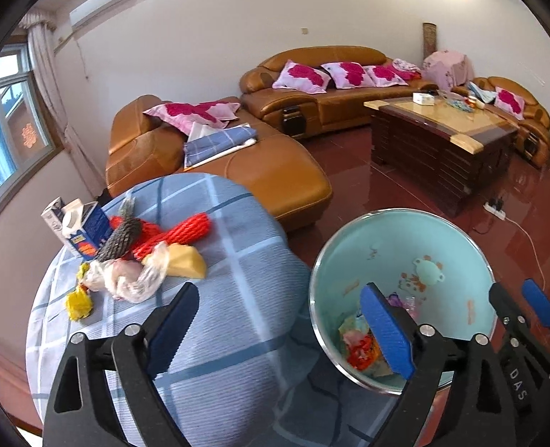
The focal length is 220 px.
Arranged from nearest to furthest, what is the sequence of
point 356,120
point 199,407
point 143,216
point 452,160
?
point 199,407 → point 143,216 → point 452,160 → point 356,120

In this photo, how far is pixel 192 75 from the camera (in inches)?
74.66

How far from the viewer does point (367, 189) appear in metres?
1.261

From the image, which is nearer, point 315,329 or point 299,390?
point 315,329

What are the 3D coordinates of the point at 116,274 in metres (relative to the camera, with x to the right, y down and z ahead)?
(-0.198, 0.063, 0.218)

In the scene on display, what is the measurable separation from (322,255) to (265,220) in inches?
3.27

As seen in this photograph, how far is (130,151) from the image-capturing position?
3.113 feet

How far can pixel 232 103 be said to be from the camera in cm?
180.3

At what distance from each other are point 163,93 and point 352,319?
2605 mm

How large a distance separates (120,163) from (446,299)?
1351mm

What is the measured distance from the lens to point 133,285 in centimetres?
21.0

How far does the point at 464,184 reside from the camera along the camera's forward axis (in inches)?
30.60

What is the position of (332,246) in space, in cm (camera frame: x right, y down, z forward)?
(6.6, 2.6, 24.7)

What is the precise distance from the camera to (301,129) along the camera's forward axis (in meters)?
1.723

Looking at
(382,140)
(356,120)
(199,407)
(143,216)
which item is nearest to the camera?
(199,407)

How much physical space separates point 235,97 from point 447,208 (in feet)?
7.375

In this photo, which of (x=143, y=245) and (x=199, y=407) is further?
(x=143, y=245)

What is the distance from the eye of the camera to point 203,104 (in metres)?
1.592

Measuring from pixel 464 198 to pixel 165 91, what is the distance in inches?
109.96

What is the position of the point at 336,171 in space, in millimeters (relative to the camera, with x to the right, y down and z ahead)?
(424, -361, 1461)

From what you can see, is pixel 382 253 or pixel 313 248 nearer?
pixel 382 253

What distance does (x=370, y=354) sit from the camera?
0.864ft

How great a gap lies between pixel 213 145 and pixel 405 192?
112.6 centimetres
